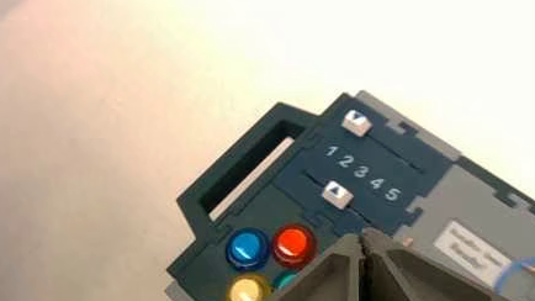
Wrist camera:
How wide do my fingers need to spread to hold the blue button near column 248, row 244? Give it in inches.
1.1 inches
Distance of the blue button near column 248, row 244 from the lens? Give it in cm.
36.9 centimeters
